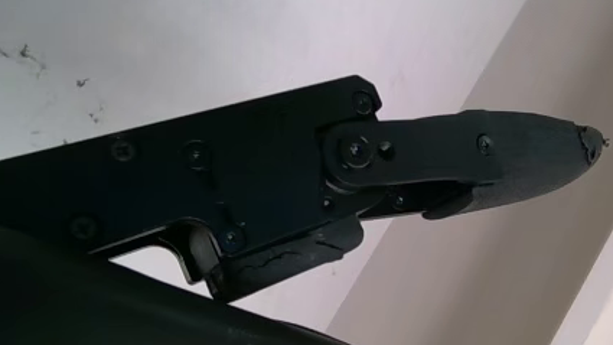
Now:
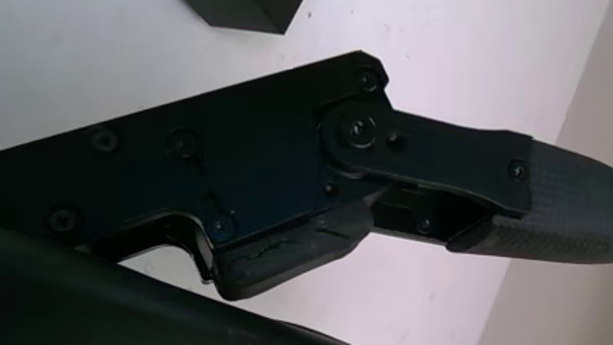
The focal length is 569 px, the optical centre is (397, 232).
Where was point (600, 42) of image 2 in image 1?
out of view
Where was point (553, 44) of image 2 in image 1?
out of view
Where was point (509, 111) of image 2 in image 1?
[451, 27]
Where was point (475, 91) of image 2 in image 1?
[420, 2]
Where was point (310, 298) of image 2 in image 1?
hidden
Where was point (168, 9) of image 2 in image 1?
out of view
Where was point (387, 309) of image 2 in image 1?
hidden
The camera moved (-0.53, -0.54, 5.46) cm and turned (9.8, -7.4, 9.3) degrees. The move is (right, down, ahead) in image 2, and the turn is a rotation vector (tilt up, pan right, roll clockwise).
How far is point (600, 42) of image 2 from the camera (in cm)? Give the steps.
Match in image 1: out of view, so can't triangulate
Depth ≈ 92.1 cm
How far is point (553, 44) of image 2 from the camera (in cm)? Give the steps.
Match in image 1: out of view, so can't triangulate
Depth ≈ 71.0 cm
